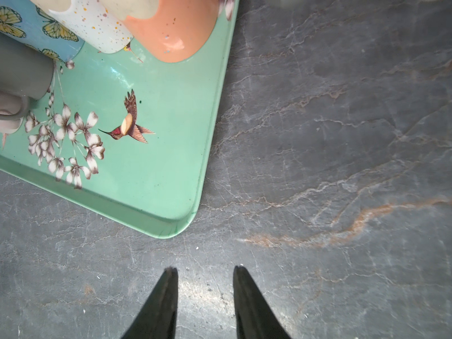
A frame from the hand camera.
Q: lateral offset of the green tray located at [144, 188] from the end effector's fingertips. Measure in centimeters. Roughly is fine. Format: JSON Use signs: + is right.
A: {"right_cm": -7}
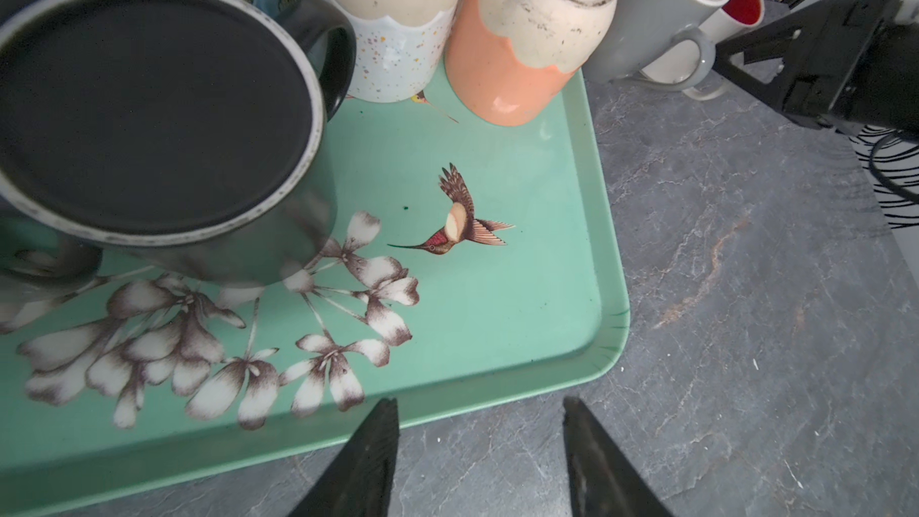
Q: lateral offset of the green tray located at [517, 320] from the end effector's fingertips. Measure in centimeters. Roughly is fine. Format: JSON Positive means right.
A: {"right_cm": 2}
